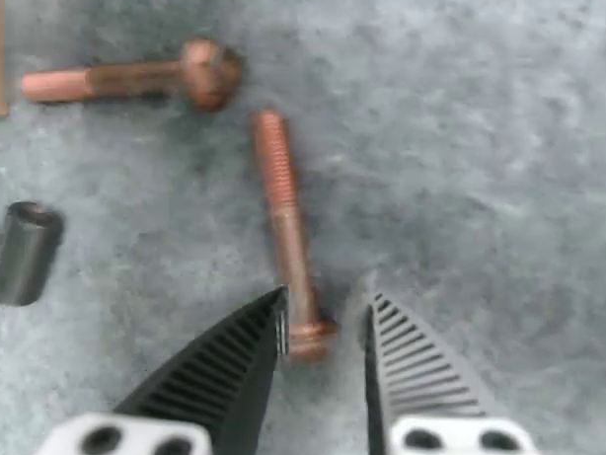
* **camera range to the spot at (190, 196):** 148 millimeters.
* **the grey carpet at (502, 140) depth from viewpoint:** 120 millimeters.
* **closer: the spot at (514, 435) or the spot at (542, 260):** The spot at (514, 435).
